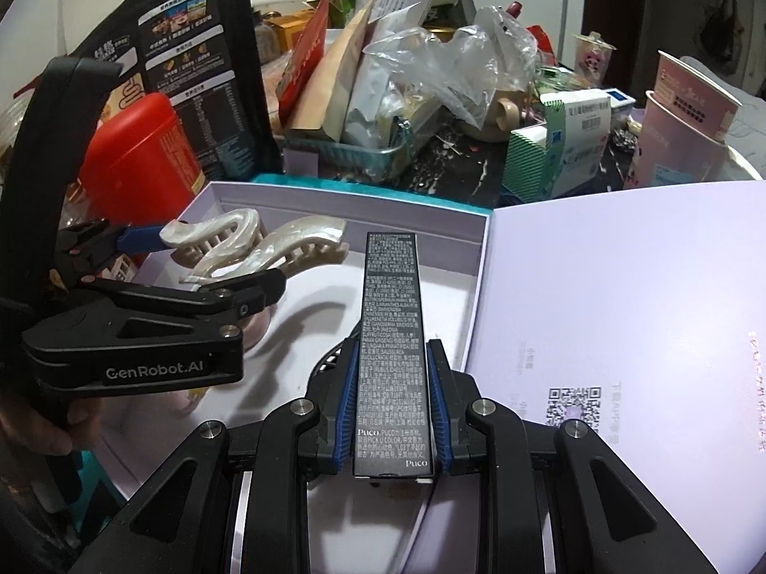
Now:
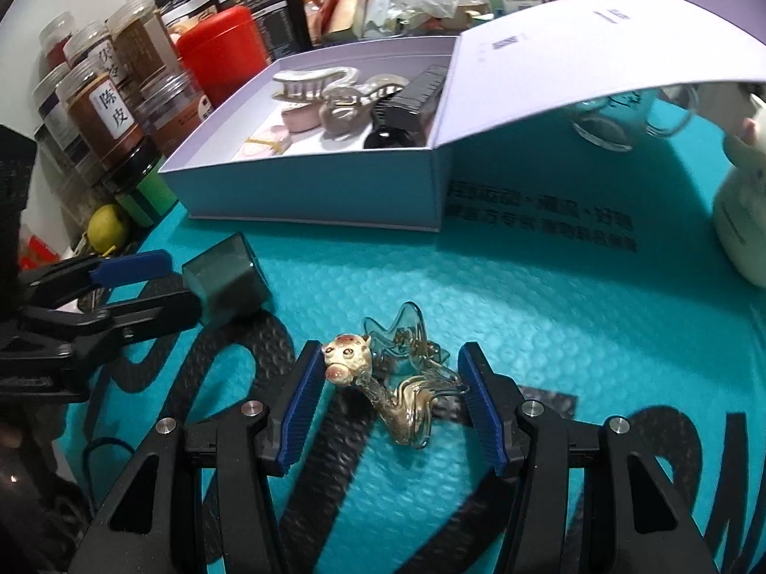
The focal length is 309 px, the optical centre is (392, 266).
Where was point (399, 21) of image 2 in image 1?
[397, 122]
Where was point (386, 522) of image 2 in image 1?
out of view
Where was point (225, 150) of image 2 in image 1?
hidden
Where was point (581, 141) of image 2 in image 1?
hidden
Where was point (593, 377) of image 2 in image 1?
out of view
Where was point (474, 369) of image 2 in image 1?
on the gripper
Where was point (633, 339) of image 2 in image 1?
out of view
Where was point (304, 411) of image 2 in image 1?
on the gripper
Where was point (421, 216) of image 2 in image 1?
out of view
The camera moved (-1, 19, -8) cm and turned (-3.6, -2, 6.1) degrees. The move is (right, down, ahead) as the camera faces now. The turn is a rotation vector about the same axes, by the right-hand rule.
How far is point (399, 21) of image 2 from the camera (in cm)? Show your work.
In image 1: (397, 122)
Lens distortion: too large to triangulate
Depth ≈ 32.2 cm
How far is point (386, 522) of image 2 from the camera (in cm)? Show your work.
In image 1: out of view, so can't triangulate
Depth ≈ 9.6 cm
